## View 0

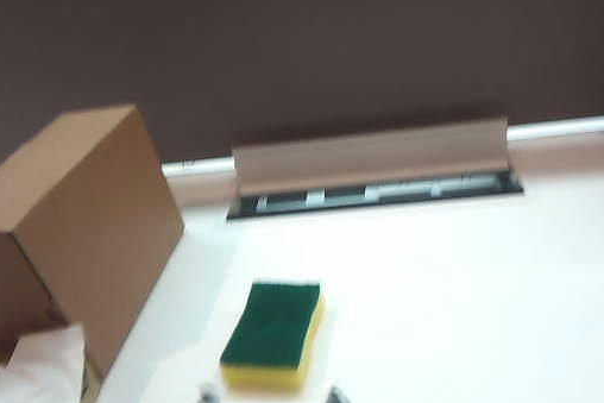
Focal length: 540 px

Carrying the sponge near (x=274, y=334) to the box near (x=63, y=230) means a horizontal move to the left in the frame.
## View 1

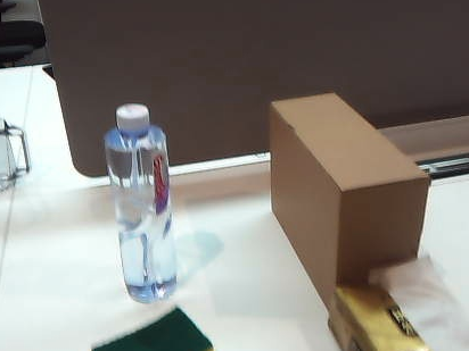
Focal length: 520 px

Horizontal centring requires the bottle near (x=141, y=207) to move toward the right.
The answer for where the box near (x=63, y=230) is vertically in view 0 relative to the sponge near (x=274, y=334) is up.
